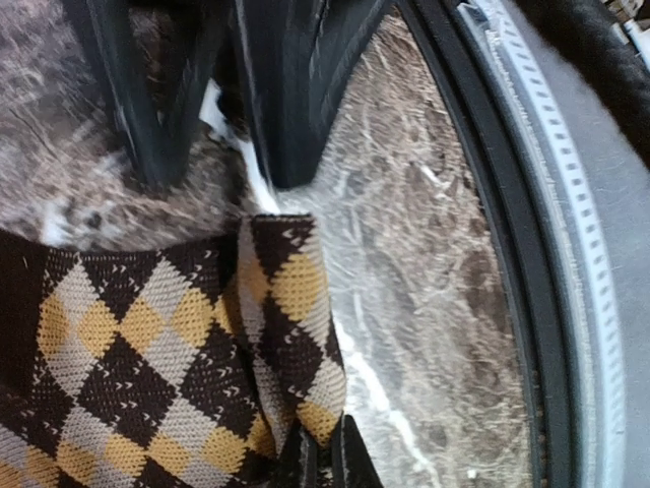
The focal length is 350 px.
Question: The point at 458,445: less than 30 cm from camera? (yes/no)
Answer: Yes.

Question: Compute the depth of the point at 531,166 in camera coordinates. No need to be exact.
Answer: 17 cm.

Question: What's the range from the camera to the point at 53,397? No need to be exact.
Answer: 7 cm.

Question: What's the camera-distance offset of the point at 420,199 beyond the point at 179,60? No need to be exact.
Answer: 3 cm.

Question: Which is closest to the camera between the point at 506,130 and the point at 305,190?
Answer: The point at 305,190.

